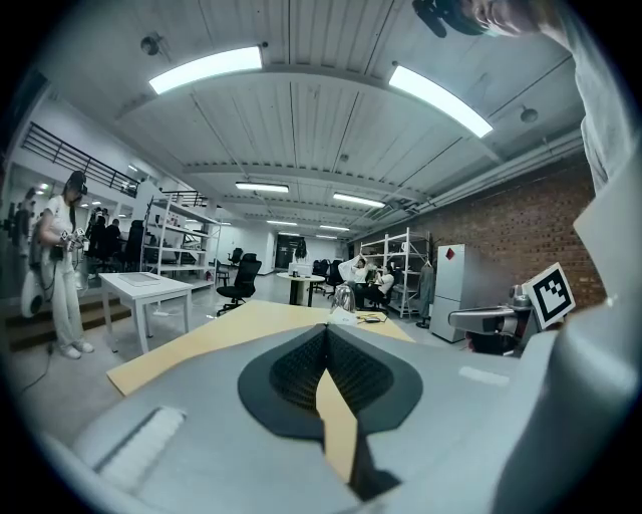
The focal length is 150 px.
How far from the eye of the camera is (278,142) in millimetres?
2038

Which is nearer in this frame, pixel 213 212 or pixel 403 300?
pixel 403 300

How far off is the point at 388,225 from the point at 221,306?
532.3 cm

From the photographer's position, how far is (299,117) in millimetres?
1559

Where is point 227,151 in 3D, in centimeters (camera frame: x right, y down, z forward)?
(-167.3, -180.7, 210.3)

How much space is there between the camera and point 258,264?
2.650 meters

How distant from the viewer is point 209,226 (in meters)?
3.782

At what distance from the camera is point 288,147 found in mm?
2163

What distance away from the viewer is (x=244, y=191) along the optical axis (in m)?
3.969

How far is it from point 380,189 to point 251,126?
2.621m

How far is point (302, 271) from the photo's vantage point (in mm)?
2888

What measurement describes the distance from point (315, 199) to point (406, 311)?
12.520 feet

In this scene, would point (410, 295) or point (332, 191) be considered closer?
point (410, 295)

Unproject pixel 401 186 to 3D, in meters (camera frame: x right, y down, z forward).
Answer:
(1.756, -1.486, 2.952)

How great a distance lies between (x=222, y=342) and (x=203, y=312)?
2.604 m

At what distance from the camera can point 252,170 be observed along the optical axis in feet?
8.697

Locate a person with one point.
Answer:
(62,264)

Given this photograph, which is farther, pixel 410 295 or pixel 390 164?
pixel 410 295
